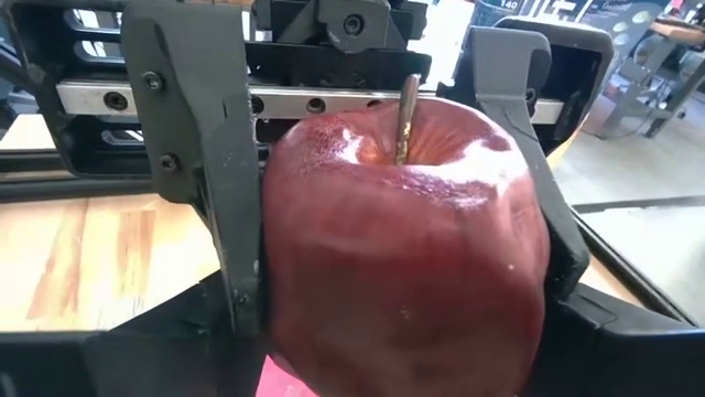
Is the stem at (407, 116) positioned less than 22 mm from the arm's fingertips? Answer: no
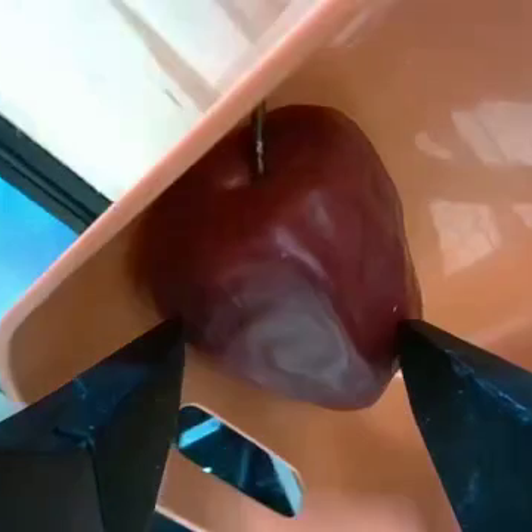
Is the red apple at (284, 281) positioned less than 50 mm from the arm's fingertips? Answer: yes
